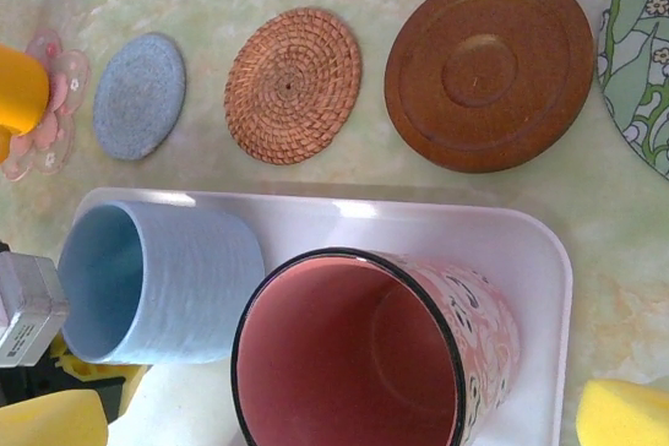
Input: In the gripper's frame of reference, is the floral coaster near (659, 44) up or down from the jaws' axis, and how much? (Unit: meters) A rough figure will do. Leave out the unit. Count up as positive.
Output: 0.05
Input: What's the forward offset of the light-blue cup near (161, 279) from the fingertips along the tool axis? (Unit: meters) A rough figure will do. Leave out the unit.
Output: 0.14
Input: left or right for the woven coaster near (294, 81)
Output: left
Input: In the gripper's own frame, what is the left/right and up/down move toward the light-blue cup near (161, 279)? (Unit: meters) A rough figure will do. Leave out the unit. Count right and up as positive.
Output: -0.09, -0.06
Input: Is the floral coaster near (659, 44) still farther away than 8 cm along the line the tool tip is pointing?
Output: Yes.
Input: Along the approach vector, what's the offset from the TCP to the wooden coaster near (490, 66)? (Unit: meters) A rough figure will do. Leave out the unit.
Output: 0.20
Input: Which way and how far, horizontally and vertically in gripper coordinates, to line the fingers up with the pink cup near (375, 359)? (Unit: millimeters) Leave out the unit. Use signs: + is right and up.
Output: 22, -108
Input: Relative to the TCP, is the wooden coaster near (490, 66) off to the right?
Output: Yes.
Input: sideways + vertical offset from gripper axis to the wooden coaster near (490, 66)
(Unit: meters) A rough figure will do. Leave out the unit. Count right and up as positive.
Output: 0.08, 0.04
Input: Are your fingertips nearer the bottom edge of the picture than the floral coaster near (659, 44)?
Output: Yes.
